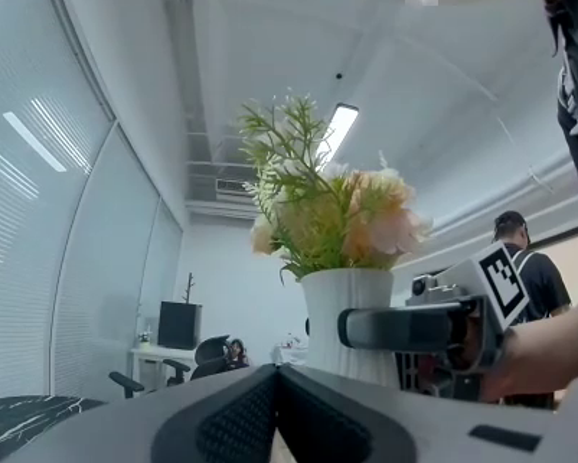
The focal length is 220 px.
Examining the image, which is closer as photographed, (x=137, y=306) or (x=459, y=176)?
(x=137, y=306)

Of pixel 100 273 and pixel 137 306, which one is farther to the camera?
pixel 137 306

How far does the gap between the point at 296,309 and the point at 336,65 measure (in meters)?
3.134

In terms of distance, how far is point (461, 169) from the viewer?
2.067 meters

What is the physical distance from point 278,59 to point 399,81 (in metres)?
1.200

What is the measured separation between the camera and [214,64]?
1757 millimetres

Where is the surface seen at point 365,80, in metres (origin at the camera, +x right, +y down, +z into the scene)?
(0.729, -1.447, 1.850)

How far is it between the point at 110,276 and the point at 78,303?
15.02 inches

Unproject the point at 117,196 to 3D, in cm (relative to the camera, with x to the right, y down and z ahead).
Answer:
(-126.0, -29.0, 135.2)

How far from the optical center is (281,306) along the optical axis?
317.1 centimetres

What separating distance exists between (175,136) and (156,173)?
65.0 cm

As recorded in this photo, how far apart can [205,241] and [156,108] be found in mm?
2020

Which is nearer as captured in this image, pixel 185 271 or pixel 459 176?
pixel 459 176

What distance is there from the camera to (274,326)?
3027mm

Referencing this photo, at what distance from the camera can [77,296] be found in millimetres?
919

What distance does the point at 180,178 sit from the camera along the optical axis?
106.88 inches

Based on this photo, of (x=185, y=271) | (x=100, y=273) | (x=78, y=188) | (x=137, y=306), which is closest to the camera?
(x=78, y=188)

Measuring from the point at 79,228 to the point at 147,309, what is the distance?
128.5 centimetres

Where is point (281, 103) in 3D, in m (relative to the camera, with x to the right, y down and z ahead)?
(-0.066, -1.452, 2.318)

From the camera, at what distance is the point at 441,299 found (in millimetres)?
163

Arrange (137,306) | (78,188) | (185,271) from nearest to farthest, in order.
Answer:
(78,188) → (137,306) → (185,271)

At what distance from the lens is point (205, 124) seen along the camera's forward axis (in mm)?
2630

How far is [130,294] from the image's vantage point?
5.157 feet
